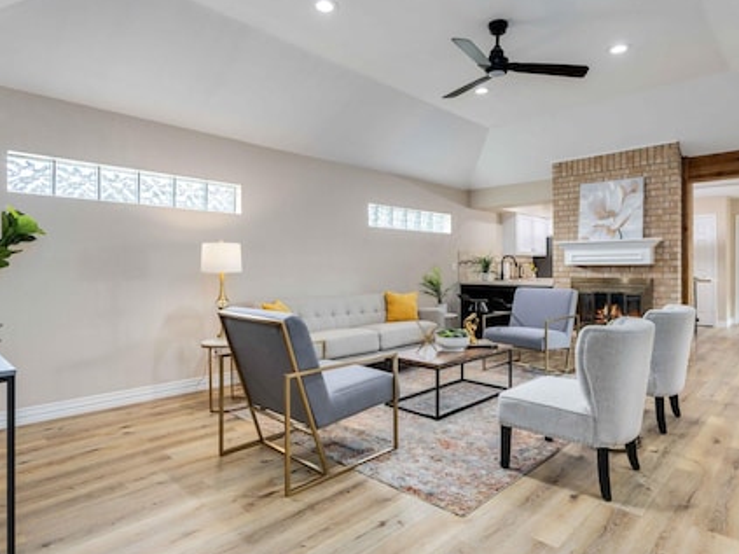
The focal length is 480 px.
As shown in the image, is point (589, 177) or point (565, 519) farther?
point (589, 177)

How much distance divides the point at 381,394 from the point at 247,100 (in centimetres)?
301

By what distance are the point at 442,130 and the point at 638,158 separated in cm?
247

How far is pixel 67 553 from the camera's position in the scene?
2067 millimetres

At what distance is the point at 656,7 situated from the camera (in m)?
3.27

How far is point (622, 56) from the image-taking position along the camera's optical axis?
4.12m

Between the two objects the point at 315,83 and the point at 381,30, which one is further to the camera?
the point at 315,83

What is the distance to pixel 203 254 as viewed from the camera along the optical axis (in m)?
4.19

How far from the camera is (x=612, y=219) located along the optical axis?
6033 mm

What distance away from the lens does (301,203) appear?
549 cm

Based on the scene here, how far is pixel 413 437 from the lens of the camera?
3245mm

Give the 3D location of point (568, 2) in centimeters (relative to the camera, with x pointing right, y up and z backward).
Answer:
(137, 188, -321)

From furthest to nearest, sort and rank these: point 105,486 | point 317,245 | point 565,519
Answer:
point 317,245 > point 105,486 > point 565,519

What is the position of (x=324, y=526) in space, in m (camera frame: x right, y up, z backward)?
(-0.20, -1.14, -2.21)

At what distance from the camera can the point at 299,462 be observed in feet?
9.30

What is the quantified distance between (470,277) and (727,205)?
17.2 ft

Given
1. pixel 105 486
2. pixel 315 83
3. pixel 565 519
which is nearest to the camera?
pixel 565 519

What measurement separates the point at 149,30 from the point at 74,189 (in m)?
1.39

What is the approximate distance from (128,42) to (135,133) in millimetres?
860

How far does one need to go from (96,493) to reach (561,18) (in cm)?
422

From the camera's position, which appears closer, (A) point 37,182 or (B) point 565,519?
(B) point 565,519

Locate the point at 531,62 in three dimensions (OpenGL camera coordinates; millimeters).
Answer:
(1462, 1926, -4224)

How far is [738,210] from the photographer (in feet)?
28.8
